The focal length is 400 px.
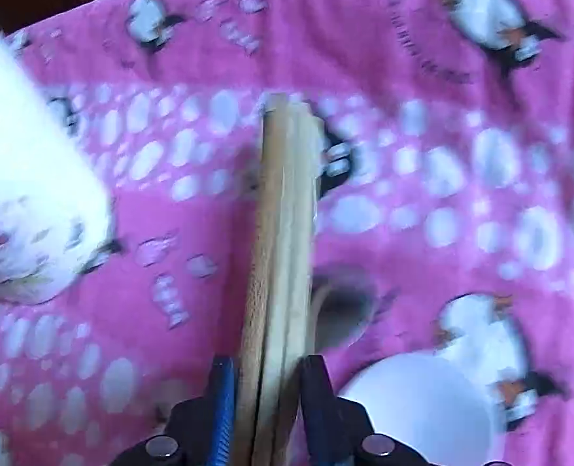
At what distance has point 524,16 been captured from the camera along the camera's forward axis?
13.1cm

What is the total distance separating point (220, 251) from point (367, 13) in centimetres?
12.6

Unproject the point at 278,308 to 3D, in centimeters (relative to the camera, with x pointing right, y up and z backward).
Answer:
(-0.2, -2.3, -12.2)

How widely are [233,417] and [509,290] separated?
0.101 meters

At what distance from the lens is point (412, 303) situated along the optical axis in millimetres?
134

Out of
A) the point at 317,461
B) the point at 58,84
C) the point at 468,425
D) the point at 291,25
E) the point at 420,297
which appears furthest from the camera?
the point at 58,84

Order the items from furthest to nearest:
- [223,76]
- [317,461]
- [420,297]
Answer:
[223,76] > [420,297] > [317,461]

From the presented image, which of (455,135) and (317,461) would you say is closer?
(317,461)

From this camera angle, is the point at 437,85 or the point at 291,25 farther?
the point at 291,25

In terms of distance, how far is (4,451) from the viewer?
0.473 ft

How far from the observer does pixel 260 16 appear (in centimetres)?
18.5

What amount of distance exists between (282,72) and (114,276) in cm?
12.8

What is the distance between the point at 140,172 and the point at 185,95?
51mm

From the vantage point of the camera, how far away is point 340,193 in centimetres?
16.3

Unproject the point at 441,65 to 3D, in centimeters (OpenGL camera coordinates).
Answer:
(6.6, 7.1, -15.2)

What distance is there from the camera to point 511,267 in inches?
5.08

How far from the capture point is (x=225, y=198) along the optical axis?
18.0 cm

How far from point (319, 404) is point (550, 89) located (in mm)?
148

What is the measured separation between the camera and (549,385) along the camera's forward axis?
10.6cm

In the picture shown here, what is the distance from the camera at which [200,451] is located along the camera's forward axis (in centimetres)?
7.4

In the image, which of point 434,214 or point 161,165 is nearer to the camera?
point 434,214

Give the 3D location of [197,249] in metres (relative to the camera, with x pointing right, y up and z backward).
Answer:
(-0.039, -0.007, -0.171)

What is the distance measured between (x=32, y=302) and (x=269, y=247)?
0.142 metres
